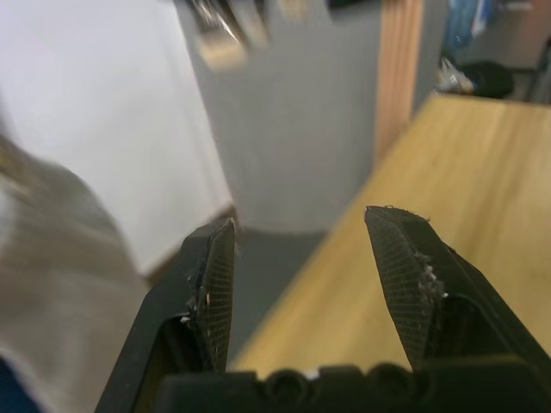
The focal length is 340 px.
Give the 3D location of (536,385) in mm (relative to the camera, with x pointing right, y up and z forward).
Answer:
(41, -28, 52)

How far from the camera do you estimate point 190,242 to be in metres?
0.080

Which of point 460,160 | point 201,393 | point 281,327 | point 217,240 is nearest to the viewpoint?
point 201,393

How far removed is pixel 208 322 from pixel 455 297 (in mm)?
48

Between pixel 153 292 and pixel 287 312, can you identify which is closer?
pixel 153 292

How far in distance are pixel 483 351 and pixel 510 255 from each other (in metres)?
0.279

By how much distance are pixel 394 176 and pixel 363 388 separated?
0.359 meters

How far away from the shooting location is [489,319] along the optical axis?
6.1 cm

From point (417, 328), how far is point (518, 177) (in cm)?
36.8

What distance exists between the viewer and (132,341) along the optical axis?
6.0 centimetres

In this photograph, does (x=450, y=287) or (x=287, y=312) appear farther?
(x=287, y=312)

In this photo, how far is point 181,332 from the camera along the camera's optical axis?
0.211 feet

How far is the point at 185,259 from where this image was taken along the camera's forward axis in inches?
2.95

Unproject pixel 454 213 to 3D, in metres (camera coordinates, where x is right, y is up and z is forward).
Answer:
(0.177, -0.008, 0.331)

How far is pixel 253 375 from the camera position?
0.185ft

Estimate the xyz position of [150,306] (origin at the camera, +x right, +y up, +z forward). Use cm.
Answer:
(-2.4, -2.0, 6.5)

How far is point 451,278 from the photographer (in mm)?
66

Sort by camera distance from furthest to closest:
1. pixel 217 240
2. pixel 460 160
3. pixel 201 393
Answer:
pixel 460 160, pixel 217 240, pixel 201 393

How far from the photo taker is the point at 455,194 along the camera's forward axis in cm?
35.0

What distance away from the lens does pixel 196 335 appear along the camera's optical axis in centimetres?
6.5

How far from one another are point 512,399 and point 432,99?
553mm

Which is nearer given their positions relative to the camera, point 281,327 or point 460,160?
point 281,327

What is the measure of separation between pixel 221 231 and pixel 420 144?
40.6 centimetres
